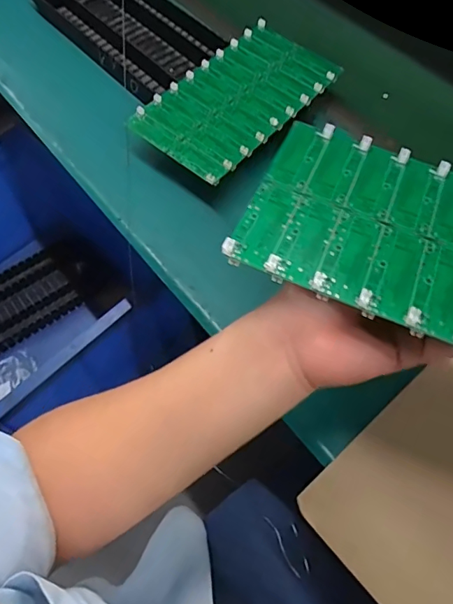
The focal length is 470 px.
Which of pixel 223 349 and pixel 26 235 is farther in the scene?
pixel 26 235

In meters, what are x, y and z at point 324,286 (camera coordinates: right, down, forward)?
(0.056, -0.009, 0.271)

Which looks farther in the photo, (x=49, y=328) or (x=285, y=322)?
(x=49, y=328)

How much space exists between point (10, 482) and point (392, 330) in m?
0.247

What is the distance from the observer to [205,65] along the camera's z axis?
0.579 meters

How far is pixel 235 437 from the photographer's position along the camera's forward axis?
325 millimetres

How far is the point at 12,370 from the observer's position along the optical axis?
828mm

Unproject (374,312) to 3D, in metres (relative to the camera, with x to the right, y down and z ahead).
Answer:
(0.083, 0.006, 0.267)

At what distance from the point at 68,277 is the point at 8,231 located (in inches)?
5.72

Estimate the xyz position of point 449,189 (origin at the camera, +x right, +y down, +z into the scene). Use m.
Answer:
(0.151, -0.076, 0.320)

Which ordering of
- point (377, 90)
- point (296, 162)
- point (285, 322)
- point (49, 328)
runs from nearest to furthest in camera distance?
point (285, 322) → point (296, 162) → point (377, 90) → point (49, 328)

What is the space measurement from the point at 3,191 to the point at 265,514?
705 mm

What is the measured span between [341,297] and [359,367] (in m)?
0.054

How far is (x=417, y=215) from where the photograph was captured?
1.003 ft

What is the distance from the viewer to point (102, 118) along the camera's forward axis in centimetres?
66.8

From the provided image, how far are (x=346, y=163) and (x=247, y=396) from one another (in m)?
0.172

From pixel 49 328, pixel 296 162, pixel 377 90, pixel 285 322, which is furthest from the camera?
pixel 49 328

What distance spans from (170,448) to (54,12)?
0.655 meters

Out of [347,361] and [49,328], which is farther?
[49,328]

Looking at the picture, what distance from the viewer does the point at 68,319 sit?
890 millimetres

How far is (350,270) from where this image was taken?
11.03 inches

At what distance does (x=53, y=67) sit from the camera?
71.1 centimetres

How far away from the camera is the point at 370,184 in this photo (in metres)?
0.317
